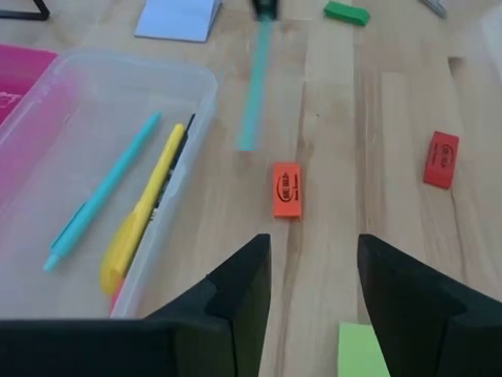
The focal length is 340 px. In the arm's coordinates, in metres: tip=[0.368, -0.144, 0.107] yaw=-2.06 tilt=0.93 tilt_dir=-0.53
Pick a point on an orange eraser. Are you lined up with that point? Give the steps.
Orange eraser: at (284, 191)
Where the gripper would land if it went straight down: (295, 325)
Error right in the picture ~ -0.006 m
Error up in the picture ~ 0.091 m
Picture right, in the arm's axes = (cos(yaw), sin(yaw)) = (cos(-2.06), sin(-2.06)) = (-0.470, -0.883)
Picture up, in the arm's axes = (-sin(yaw), cos(yaw)) = (0.883, -0.470)
Move = error right * picture right + error up * picture up = -0.006 * (-0.470, -0.883) + 0.091 * (0.883, -0.470) = (0.083, -0.037) m
Goal = tip + move = (0.368, -0.144) + (0.083, -0.037) = (0.451, -0.181) m
Length of the move = sqrt(0.083**2 + (-0.037)**2) = 0.091 m
Lined up (within 0.02 m)? 0.091 >= 0.02, so no
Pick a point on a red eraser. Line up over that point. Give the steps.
Red eraser: at (439, 160)
Where the gripper would land if it went straight down: (295, 325)
Error right in the picture ~ 0.112 m
Error up in the picture ~ 0.119 m
Picture right, in the arm's axes = (cos(yaw), sin(yaw)) = (cos(-2.06), sin(-2.06)) = (-0.470, -0.883)
Picture up, in the arm's axes = (-sin(yaw), cos(yaw)) = (0.883, -0.470)
Move = error right * picture right + error up * picture up = 0.112 * (-0.470, -0.883) + 0.119 * (0.883, -0.470) = (0.052, -0.155) m
Goal = tip + move = (0.368, -0.144) + (0.052, -0.155) = (0.420, -0.299) m
Length of the move = sqrt(0.052**2 + (-0.155)**2) = 0.163 m
Lined up already (within 0.02 m)? 0.163 >= 0.02, so no
